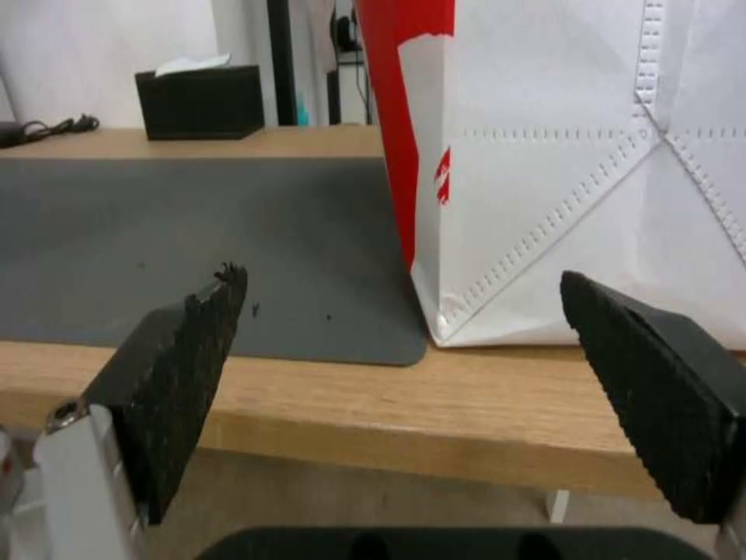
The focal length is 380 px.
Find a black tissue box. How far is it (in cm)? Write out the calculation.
Position in the image: (214, 103)
Opposite edges: (142, 108), (262, 101)
Apparent size = sqrt((262 - 142)^2 + (108 - 101)^2) = 120 px
Actual size ≈ 22.8 cm
Distance from the camera = focal length * actual size / apparent size = 380 * 22.8 / 120 = 72.2 cm
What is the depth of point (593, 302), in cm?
11.4
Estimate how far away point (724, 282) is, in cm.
22.6
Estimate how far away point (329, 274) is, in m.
0.333
